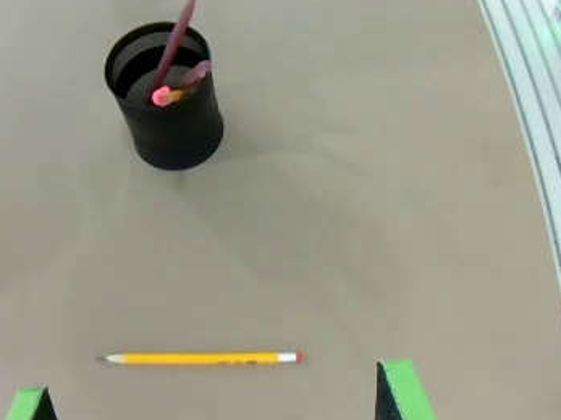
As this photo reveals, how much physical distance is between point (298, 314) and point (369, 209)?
107mm

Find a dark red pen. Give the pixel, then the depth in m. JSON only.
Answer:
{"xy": [177, 42], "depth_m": 0.393}

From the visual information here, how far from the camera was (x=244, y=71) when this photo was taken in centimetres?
54.6

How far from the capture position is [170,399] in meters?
0.427

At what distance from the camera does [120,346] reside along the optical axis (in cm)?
44.3

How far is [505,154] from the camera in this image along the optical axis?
50.9 cm

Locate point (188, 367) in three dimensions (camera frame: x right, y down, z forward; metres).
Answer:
(-0.070, 0.122, 0.437)

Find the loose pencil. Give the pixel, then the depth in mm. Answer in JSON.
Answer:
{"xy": [204, 357], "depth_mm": 435}

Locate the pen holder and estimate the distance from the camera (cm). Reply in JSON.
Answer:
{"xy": [167, 120], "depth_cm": 43.3}

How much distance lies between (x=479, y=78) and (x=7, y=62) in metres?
0.481

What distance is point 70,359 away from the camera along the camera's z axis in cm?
43.8

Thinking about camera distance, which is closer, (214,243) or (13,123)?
(214,243)

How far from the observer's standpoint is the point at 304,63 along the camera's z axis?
549mm

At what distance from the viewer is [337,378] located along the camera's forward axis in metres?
0.433

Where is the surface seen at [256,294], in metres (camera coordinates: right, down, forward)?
(-0.019, 0.067, 0.460)

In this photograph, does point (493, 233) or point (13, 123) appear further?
point (13, 123)

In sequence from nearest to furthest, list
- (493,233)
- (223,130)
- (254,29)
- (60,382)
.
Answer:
(60,382), (493,233), (223,130), (254,29)

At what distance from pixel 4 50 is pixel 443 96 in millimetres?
454

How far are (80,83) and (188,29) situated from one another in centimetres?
16.0

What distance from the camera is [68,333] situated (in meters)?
0.447
